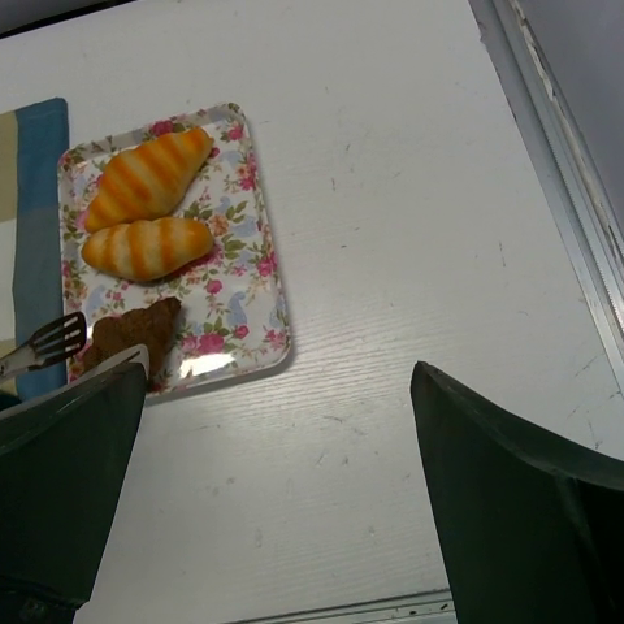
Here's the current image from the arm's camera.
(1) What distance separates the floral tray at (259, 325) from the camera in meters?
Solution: 0.470
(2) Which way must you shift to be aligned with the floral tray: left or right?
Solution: left
